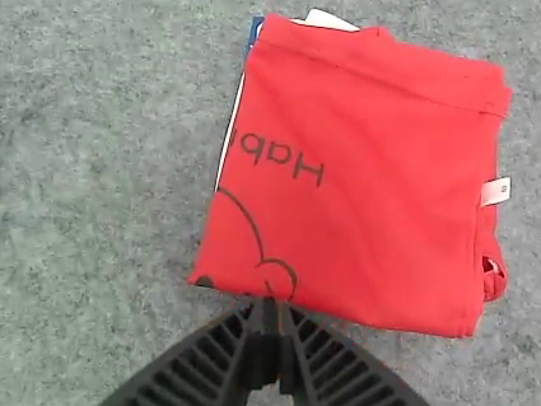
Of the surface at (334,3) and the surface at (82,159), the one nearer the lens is the surface at (82,159).
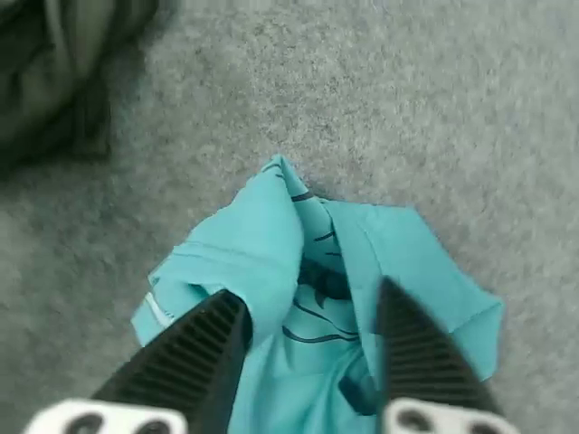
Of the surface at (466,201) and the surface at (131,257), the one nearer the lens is the surface at (131,257).
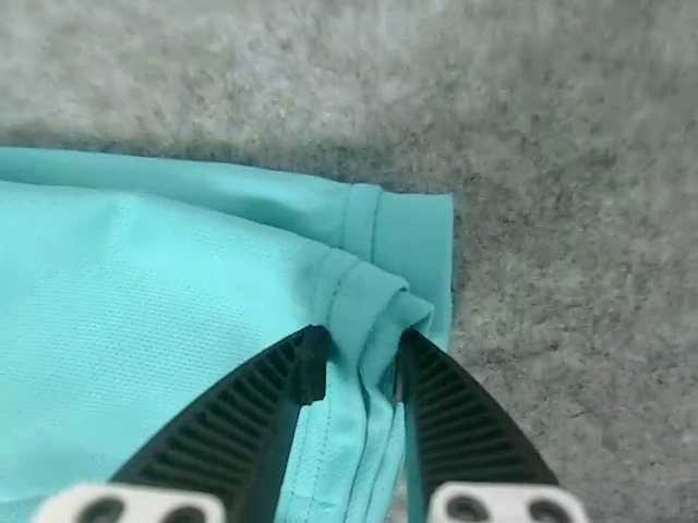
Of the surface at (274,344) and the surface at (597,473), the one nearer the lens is the surface at (274,344).
